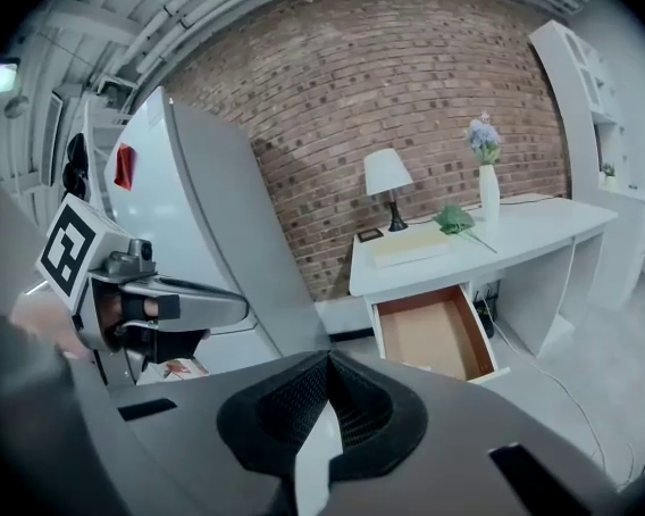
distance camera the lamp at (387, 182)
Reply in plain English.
The distance between the lens and the lamp at (387, 182) is 24.8 in.

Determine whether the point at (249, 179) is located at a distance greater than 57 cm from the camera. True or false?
true

